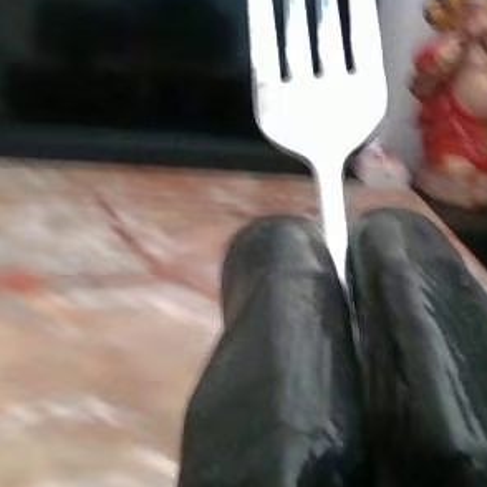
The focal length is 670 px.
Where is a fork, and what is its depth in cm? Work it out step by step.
Position in the image: (320, 115)
Edges: (254, 89), (384, 76)
Size in the image = sqrt((384 - 254)^2 + (89 - 76)^2) = 131 px
True size: about 2.3 cm
Depth = focal length * true size / size in the image = 670 * 2.3 / 131 = 11.8 cm
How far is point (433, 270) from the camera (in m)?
0.078
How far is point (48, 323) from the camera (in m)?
0.477
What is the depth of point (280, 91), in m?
0.119
